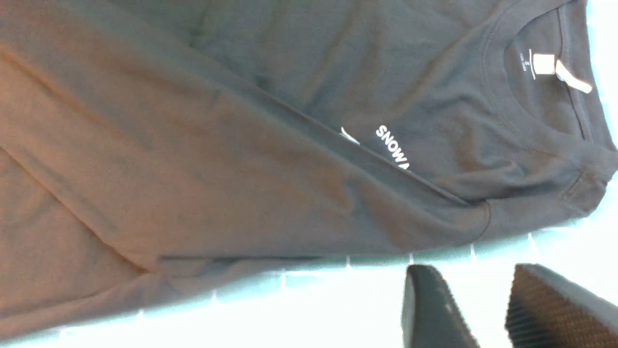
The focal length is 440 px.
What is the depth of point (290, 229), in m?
0.318
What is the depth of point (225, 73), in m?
0.351
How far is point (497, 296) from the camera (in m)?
0.325
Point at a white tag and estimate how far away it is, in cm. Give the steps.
Position in the image: (563, 74)
Endpoints: (555, 66), (588, 93)
Size in the image = sqrt((588 - 555)**2 + (93 - 66)**2) = 43 px
Actual size ~ 3.7 cm
Distance = focal length * actual size / size in the image = 440 * 3.7 / 43 = 37.9 cm
